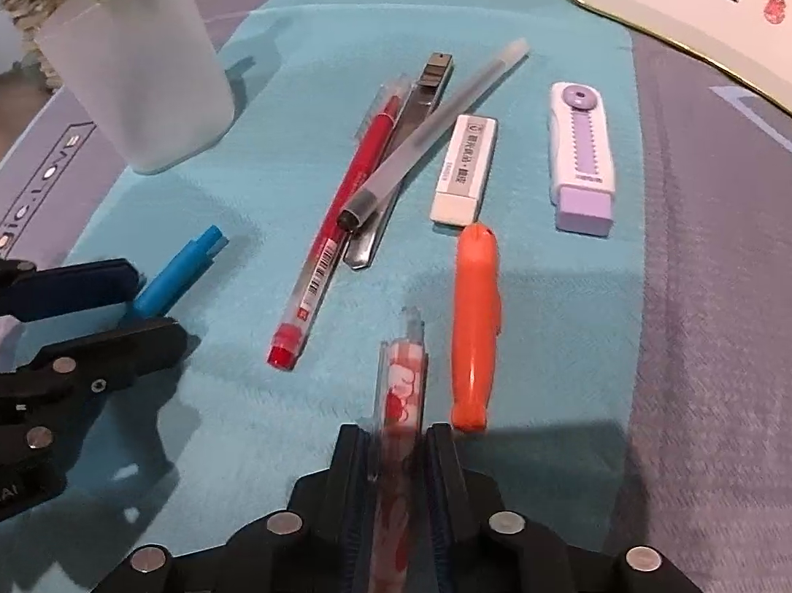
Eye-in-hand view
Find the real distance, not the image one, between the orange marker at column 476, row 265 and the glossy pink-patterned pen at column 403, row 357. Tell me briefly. About 1.5 inches.
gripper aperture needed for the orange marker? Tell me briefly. About 0.6 inches across.
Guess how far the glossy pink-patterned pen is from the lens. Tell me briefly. 5.2 inches, roughly.
